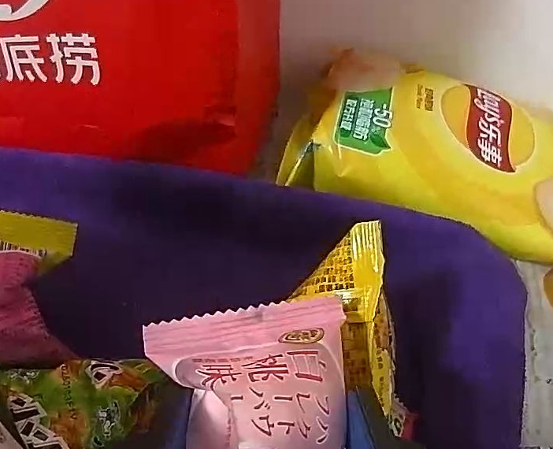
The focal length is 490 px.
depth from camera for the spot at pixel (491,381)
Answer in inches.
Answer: 6.7 inches
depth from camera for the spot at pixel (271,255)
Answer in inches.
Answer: 9.0 inches
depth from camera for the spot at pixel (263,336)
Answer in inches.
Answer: 4.7 inches
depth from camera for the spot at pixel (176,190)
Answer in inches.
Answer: 9.0 inches
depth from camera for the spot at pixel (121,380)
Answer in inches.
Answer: 5.5 inches
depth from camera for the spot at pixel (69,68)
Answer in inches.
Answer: 8.1 inches
